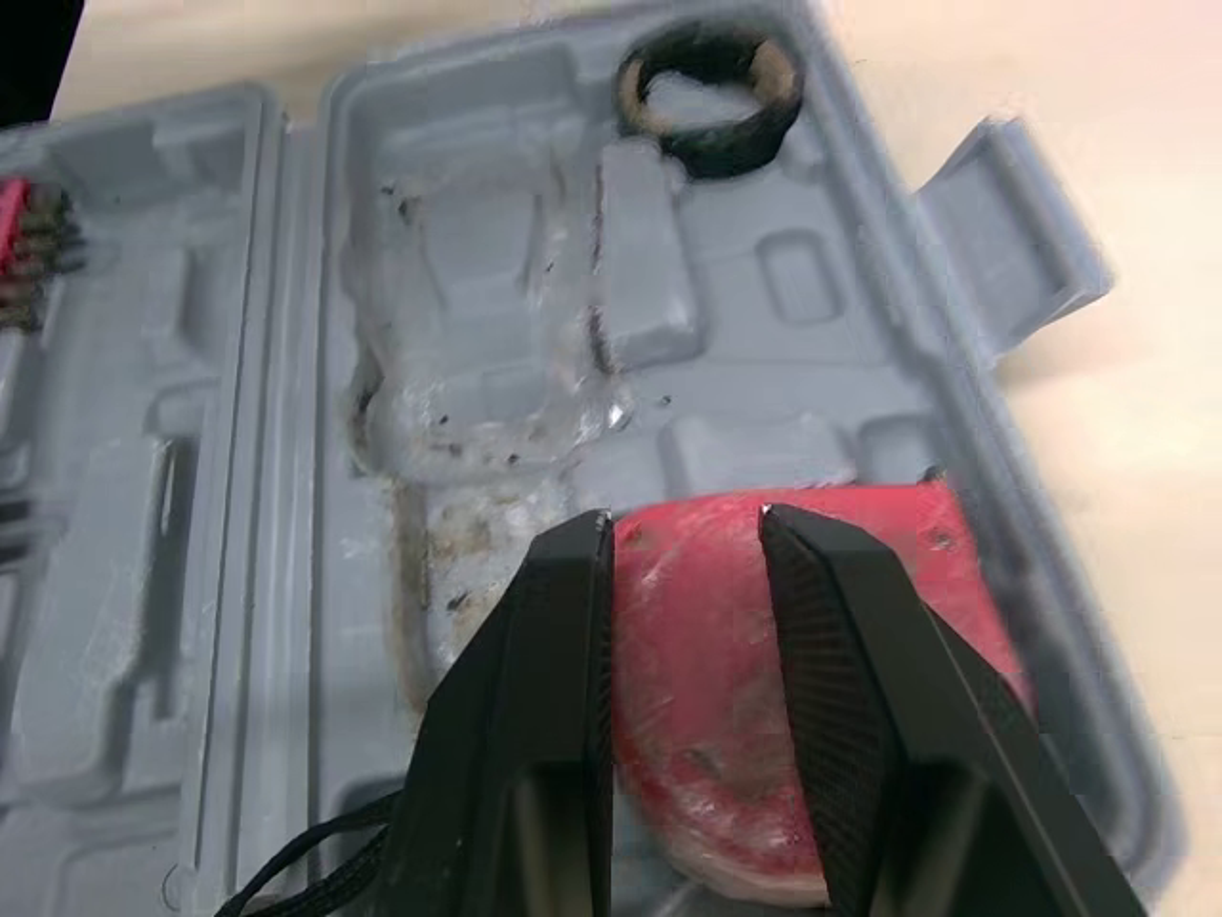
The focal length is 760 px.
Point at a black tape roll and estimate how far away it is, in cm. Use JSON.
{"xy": [781, 96], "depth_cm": 17.3}
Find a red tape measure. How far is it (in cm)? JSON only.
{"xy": [703, 661], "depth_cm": 9.7}
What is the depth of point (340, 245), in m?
0.167
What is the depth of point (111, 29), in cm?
24.0
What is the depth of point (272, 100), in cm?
18.4
